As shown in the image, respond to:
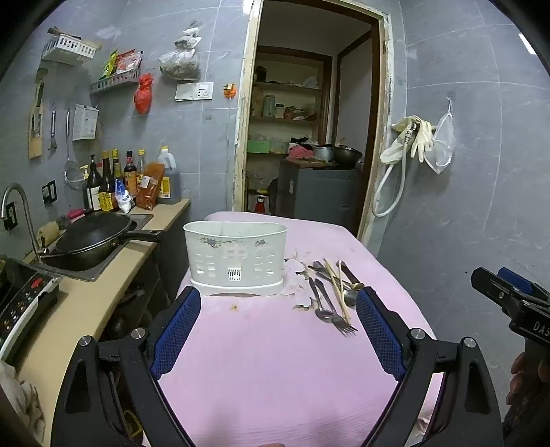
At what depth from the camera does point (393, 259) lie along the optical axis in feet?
3.407

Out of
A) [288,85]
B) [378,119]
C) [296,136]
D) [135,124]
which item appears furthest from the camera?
[296,136]

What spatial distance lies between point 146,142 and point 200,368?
964 mm

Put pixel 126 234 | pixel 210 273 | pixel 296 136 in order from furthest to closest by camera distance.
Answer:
pixel 296 136 > pixel 126 234 > pixel 210 273

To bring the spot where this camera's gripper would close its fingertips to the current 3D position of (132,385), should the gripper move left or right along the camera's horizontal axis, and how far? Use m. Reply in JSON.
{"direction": "left", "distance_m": 0.044}

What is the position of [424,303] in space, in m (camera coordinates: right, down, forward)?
(0.687, 0.334, 0.764)

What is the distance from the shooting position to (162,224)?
0.652 meters

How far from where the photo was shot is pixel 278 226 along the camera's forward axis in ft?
1.333

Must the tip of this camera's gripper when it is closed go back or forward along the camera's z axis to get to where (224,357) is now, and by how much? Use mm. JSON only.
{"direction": "forward", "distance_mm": 128}

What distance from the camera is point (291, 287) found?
16.88 inches

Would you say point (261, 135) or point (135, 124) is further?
point (261, 135)

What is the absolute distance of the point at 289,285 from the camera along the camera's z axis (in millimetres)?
435

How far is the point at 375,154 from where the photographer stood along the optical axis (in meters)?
0.992

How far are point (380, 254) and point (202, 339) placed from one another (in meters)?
1.164

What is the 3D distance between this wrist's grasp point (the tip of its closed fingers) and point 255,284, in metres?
0.265

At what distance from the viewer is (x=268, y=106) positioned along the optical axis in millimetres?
1910

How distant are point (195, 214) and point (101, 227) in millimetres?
513

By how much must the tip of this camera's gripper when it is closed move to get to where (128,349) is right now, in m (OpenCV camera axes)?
(-0.054, 0.008, -0.076)

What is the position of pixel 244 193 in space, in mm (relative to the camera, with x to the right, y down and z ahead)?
(-157, -189, 1024)

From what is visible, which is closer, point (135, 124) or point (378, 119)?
point (135, 124)

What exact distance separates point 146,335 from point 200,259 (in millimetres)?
310

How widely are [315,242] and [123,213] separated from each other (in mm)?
765

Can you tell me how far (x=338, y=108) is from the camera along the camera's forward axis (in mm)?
1779

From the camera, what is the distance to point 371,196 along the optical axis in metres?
1.063

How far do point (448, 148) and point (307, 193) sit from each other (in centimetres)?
93.4

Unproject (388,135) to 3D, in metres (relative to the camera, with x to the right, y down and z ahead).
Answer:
(0.591, -0.511, 0.918)

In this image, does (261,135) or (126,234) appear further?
(261,135)
